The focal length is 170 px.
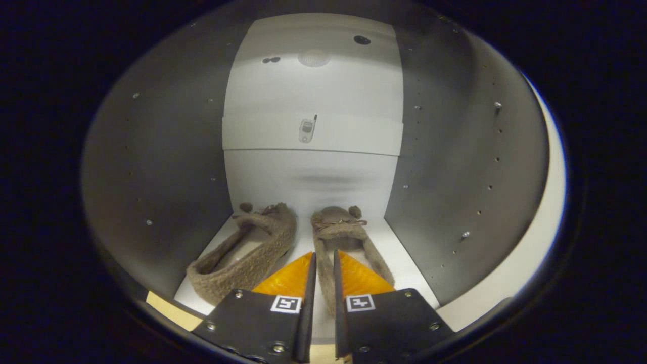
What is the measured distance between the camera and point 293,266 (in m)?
0.115

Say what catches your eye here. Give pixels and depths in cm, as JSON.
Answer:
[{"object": "horizontal strip", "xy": [354, 133], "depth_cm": 28.0}, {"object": "white back wall", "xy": [311, 172], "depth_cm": 30.5}]

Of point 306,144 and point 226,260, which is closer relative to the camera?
point 226,260

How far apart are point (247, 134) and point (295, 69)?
0.172m

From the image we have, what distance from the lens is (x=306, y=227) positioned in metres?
0.305

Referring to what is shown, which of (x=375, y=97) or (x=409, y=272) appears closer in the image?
(x=409, y=272)

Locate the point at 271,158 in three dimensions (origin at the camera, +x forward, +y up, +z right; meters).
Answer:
(0.290, 0.064, -0.104)

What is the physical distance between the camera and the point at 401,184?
0.939 ft

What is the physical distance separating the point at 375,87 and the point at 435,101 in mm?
131

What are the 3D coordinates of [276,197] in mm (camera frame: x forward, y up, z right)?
(323, -20, -104)

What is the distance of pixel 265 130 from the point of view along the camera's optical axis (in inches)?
10.54

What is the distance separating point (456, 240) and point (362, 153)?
0.227 meters

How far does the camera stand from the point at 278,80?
233 millimetres

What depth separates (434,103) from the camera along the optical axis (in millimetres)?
167

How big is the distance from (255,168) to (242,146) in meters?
0.054

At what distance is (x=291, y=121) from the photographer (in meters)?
0.266

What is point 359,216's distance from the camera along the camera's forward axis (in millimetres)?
319

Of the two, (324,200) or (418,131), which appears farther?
(324,200)
